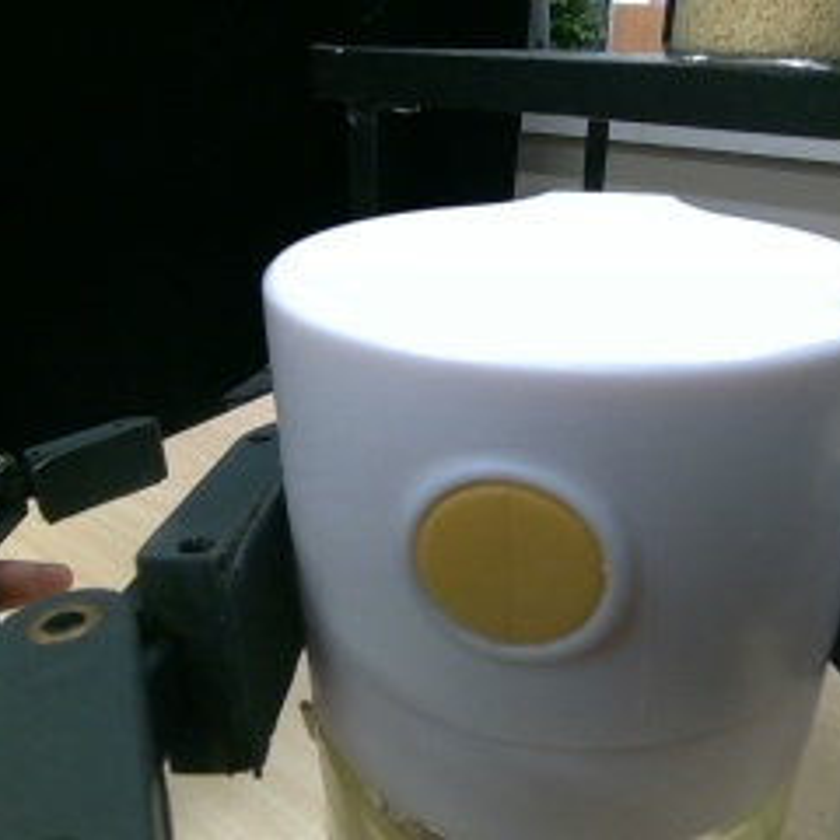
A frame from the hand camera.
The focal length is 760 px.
To help someone find the round yellow button near x=509, y=561, should I tell them to look left of the jar near x=736, y=36 in the image? Answer in JSON.
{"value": "yes"}
Someone says the round yellow button near x=509, y=561 is nearer to the camera than the jar near x=736, y=36. Are they right? Answer in JSON.
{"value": "yes"}
Were the round yellow button near x=509, y=561 and the jar near x=736, y=36 swapped, would the camera then see the round yellow button near x=509, y=561 to the right or left of the jar near x=736, y=36? Answer in JSON.
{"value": "right"}
Using a camera frame where z increases straight out from the lens, is the z value of the round yellow button near x=509, y=561 larger than that of the jar near x=736, y=36? Answer in JSON.
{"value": "no"}
Sweeping your gaze up the frame from its lower edge, which would you notice first, the round yellow button near x=509, y=561 or the jar near x=736, y=36? Answer in JSON.
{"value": "the round yellow button"}
